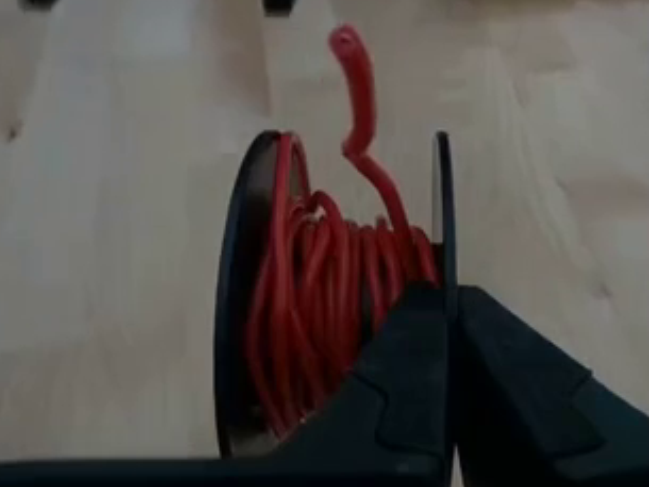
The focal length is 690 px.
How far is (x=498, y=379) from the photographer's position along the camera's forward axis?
0.243ft

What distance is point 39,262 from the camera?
313mm

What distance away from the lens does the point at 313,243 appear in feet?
0.385

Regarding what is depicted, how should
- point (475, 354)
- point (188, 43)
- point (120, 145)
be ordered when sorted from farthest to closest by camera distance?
1. point (188, 43)
2. point (120, 145)
3. point (475, 354)

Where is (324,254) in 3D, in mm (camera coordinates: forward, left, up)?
(116, 0, -2)

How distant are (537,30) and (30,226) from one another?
0.288 m

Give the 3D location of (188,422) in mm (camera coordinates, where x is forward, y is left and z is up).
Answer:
(262, 49, -65)

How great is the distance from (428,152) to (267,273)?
0.768 ft

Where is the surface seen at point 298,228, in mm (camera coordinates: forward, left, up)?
(121, 4, 3)

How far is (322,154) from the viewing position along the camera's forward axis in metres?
0.338

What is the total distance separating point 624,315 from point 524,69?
157 mm

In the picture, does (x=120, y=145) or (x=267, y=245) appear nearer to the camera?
(x=267, y=245)

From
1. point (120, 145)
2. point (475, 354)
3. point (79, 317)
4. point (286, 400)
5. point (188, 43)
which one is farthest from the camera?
point (188, 43)

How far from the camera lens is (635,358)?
260mm

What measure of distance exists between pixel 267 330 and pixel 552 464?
6.1 centimetres

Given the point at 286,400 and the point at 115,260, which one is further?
the point at 115,260

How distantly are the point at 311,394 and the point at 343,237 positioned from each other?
2.6cm

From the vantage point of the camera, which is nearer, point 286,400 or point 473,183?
point 286,400

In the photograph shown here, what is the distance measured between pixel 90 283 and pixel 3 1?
0.242m

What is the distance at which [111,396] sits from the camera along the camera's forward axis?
0.271 meters

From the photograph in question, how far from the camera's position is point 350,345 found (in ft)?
0.359

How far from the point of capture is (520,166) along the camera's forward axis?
324mm

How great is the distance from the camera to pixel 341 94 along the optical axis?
365mm
